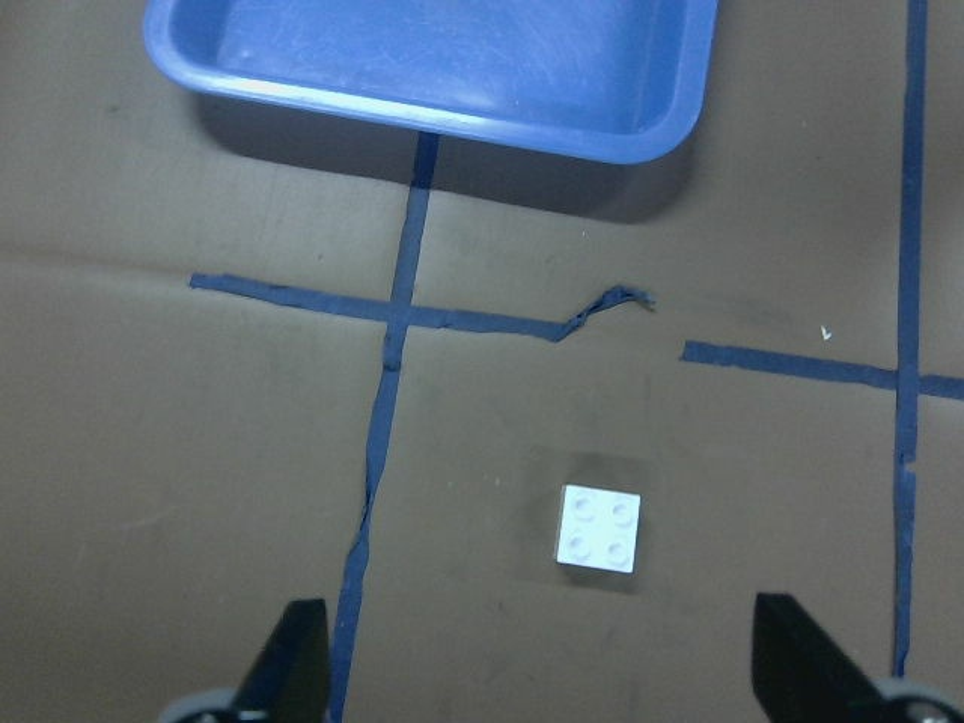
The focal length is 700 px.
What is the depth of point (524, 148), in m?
0.348
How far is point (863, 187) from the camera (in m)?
0.343
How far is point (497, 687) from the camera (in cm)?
30.2
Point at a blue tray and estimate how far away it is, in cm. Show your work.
Pixel: (588, 79)
Opposite edges: (178, 81), (704, 81)
Span in pixels = 704 - 178 = 526 px
Real span ≈ 24.1 cm
Distance = focal length * real span / span in pixels = 700 * 24.1 / 526 = 32.1 cm
